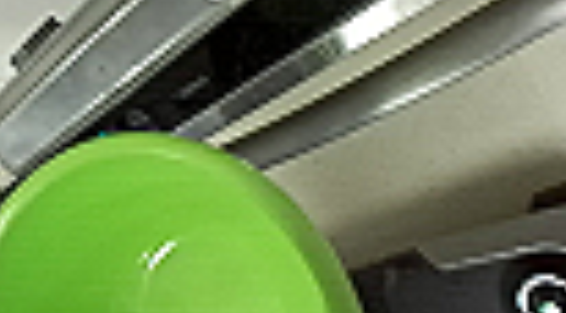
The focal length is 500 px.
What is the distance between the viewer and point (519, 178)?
77.4 cm

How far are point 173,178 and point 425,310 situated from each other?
19.78 inches

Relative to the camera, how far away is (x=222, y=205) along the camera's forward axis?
0.546ft

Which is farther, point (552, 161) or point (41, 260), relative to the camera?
point (552, 161)

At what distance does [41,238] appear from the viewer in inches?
6.53

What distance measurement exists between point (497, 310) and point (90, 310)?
0.480 meters

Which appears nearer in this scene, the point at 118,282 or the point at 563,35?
the point at 118,282

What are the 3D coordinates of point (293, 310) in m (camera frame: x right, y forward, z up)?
(0.004, 0.168, -0.051)

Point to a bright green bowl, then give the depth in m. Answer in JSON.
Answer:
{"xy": [151, 271], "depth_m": 0.186}

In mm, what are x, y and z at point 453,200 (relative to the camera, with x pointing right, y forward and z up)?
(278, 828, -71)

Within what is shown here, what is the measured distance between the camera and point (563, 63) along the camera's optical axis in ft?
2.405

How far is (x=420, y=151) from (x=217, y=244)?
720 millimetres

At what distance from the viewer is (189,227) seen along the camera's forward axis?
178 millimetres

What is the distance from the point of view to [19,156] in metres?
0.461

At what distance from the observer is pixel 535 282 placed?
514mm

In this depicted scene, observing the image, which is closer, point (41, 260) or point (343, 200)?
point (41, 260)

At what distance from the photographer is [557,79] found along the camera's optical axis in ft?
2.421

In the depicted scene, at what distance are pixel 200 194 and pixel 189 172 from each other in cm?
1.4
